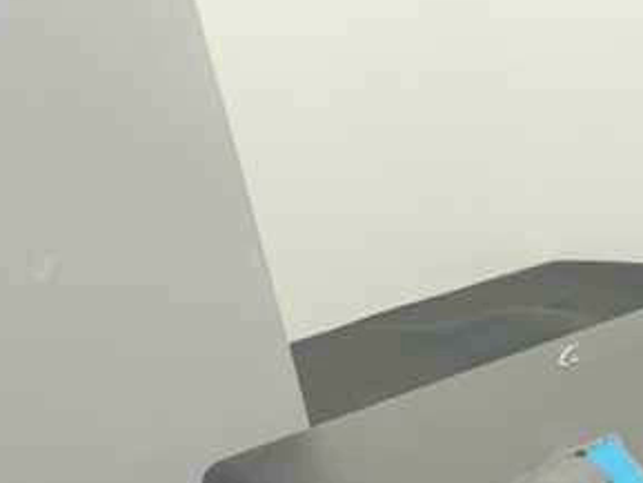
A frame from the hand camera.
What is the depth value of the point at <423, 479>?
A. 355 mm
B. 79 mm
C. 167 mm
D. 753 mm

A

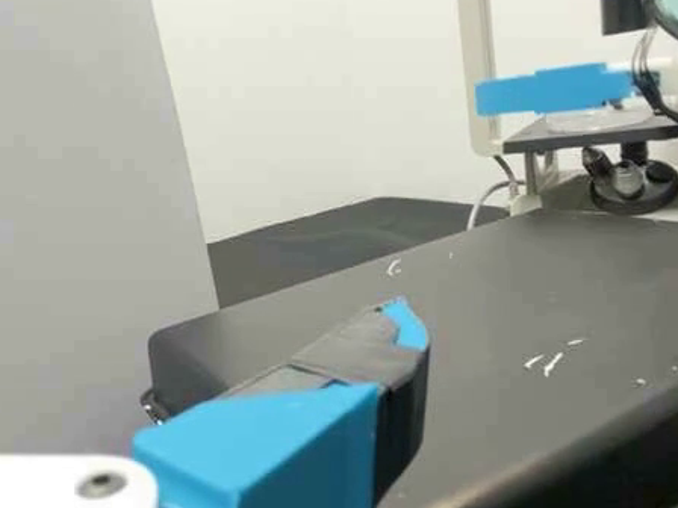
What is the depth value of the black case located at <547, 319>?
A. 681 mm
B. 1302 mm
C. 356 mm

C

